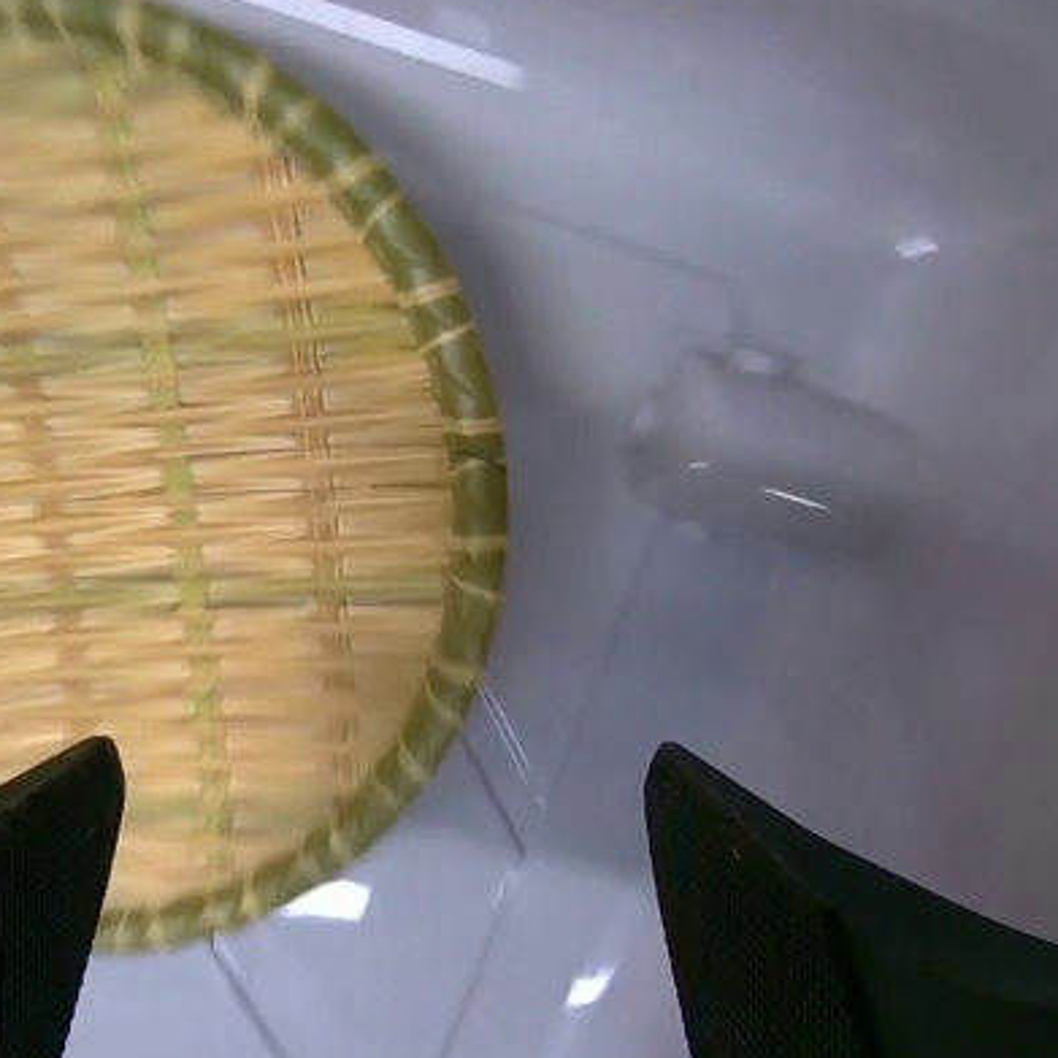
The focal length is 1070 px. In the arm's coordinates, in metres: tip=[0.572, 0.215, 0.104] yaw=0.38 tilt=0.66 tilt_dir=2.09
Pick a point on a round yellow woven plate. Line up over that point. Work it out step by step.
Round yellow woven plate: pixel (20, 472)
Where the gripper would land: (417, 678)
Offset right in the image ≈ -0.074 m
Offset up in the image ≈ 0.036 m
Image right, in the arm's axes = (cos(yaw), sin(yaw)) = (cos(0.38), sin(0.38)) = (0.929, 0.371)
Image up, in the arm's axes = (-sin(yaw), cos(yaw)) = (-0.371, 0.929)
Move = offset right * image right + offset up * image up = -0.074 * (0.929, 0.371) + 0.036 * (-0.371, 0.929) = (-0.082, 0.006) m
New position = tip + move = (0.572, 0.215) + (-0.082, 0.006) = (0.490, 0.221) m
Distance to move = sqrt((-0.082)^2 + 0.006^2) = 0.082 m
Lined up already (within 0.02 m)? 0.082 >= 0.02, so no
